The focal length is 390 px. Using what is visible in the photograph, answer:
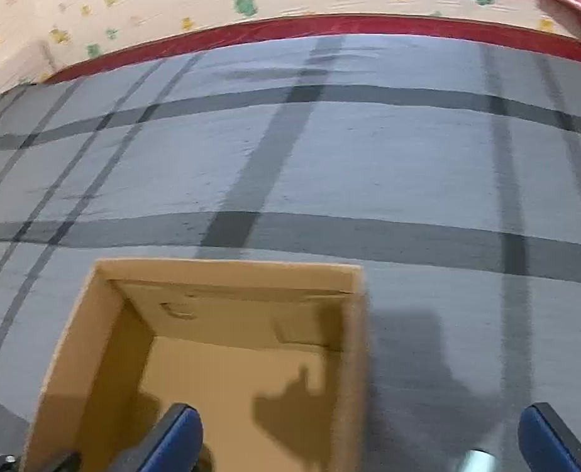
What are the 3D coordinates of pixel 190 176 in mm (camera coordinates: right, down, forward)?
(-141, -85, 528)

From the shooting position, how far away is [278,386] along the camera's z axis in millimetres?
303

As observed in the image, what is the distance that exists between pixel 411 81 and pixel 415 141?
0.553 ft

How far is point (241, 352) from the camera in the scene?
332 millimetres

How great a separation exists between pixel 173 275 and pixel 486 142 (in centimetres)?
42.6

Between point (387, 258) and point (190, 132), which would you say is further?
point (190, 132)

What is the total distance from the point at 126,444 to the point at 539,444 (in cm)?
33.3

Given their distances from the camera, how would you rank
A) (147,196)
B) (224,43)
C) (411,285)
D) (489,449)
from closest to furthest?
(489,449)
(411,285)
(147,196)
(224,43)

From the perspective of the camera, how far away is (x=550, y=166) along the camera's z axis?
0.420 m

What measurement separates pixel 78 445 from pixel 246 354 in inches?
6.66

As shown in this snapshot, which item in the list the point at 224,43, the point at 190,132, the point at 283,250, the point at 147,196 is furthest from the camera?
the point at 224,43

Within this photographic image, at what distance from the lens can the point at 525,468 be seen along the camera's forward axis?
0.688 ft

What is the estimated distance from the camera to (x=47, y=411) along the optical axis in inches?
8.53

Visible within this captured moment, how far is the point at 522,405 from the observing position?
0.244 meters

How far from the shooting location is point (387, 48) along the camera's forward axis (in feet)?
2.192

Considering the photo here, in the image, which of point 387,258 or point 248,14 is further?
point 248,14

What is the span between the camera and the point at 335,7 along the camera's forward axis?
1027 mm

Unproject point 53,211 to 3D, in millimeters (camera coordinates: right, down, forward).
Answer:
(-408, -57, 572)

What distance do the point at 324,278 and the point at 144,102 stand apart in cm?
66.4

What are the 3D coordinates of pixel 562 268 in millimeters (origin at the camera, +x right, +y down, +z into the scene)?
(271, 25, 320)

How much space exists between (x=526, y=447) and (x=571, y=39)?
122.7 cm

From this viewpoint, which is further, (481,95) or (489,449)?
(481,95)

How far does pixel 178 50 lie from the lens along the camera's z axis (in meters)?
1.103
